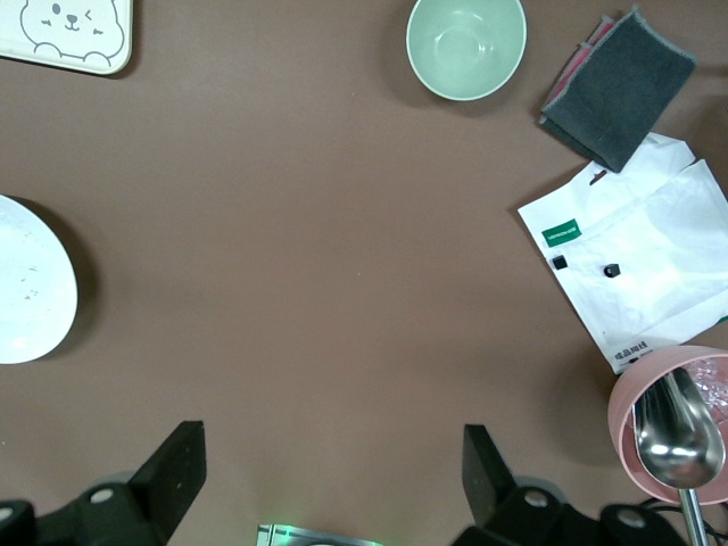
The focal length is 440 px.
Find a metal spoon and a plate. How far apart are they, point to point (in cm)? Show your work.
Metal spoon: at (680, 448), depth ≈ 53.2 cm
Plate: at (39, 292), depth ≈ 57.0 cm
Gap across the image ≈ 83.3 cm
Depth gap = 57.0 - 53.2 = 3.8 cm
Straight-line distance = sqrt(gap across the image^2 + depth gap^2) = sqrt(83.3^2 + 3.8^2) = 83.4 cm
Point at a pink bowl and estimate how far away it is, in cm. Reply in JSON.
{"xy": [663, 361], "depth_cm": 51.0}
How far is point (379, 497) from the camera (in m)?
0.644
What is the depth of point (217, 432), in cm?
62.4
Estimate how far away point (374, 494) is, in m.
0.643
